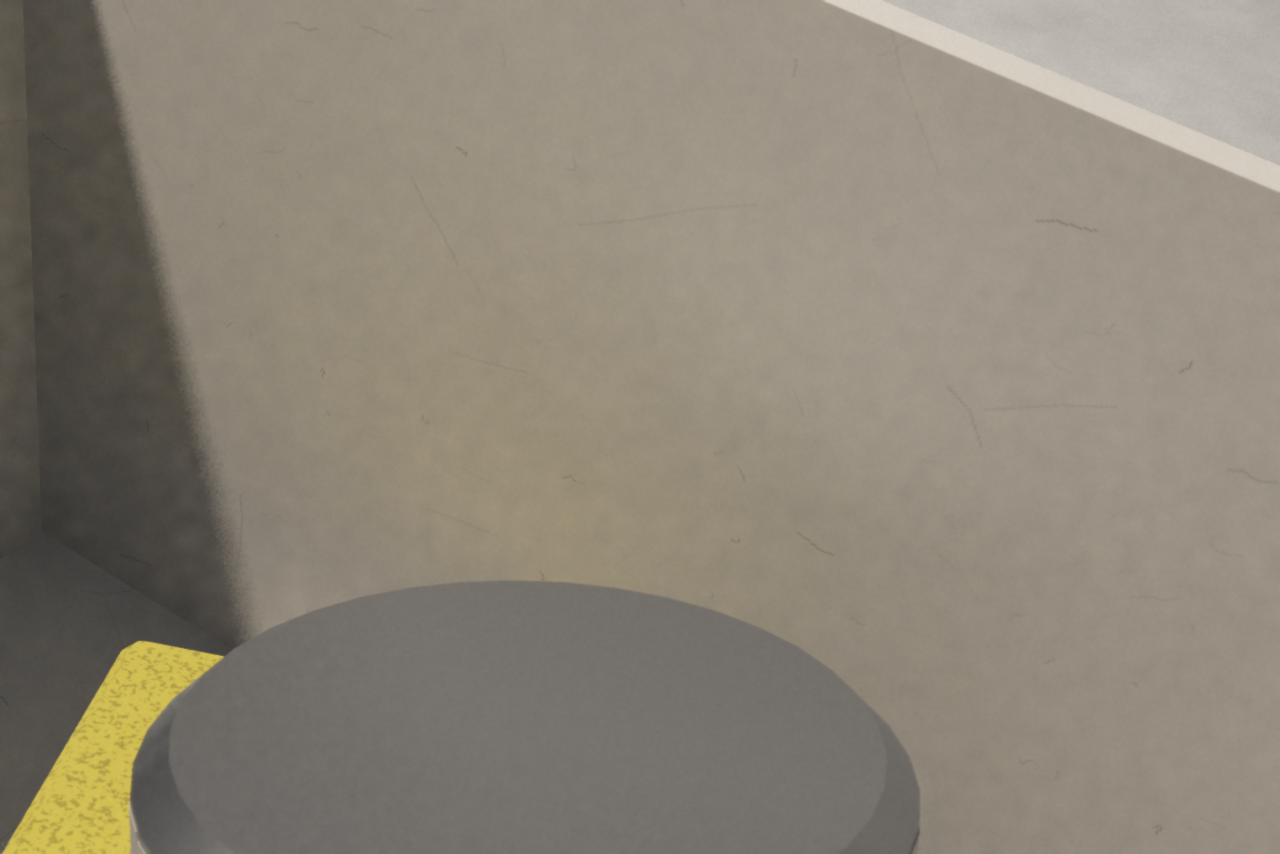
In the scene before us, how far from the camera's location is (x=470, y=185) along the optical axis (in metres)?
0.28

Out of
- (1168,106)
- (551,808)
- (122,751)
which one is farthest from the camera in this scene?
(1168,106)

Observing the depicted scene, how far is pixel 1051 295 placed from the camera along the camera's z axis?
0.23 meters

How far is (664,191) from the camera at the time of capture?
0.842ft

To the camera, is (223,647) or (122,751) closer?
(122,751)

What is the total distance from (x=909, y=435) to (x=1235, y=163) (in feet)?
0.19

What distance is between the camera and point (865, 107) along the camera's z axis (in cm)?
23.4

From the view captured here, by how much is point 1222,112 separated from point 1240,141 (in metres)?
0.02

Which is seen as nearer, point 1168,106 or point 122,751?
point 122,751

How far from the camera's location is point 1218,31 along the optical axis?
662 mm

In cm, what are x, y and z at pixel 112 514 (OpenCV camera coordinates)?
(-9.8, 1.6, 36.1)

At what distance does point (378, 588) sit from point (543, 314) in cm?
7.3

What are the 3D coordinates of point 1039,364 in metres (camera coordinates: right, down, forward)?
(0.049, -0.008, 0.238)

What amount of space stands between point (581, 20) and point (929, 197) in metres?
0.05

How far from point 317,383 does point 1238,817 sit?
0.15m

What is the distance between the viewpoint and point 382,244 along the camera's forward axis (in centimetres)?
29.0

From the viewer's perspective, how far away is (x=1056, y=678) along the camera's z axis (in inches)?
10.22

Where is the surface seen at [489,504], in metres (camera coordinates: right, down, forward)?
(-0.024, 0.012, 0.304)

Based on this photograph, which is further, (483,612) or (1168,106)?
(1168,106)

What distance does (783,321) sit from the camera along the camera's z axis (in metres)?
0.26

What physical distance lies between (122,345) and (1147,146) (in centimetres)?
18.9

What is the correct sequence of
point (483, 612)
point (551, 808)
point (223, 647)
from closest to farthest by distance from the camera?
point (551, 808) → point (483, 612) → point (223, 647)

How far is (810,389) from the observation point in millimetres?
259
